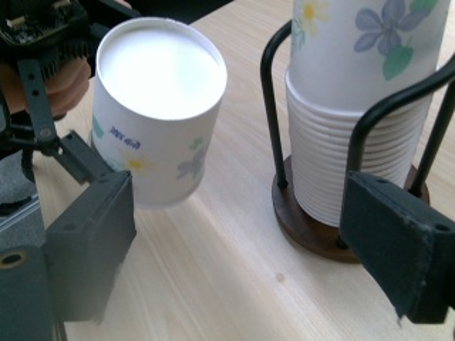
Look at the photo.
Prompt: Locate the held cup with one point.
Response: 158,107

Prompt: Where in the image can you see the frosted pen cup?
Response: Not in this picture

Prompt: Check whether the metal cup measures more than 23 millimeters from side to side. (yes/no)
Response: Metal cup not found

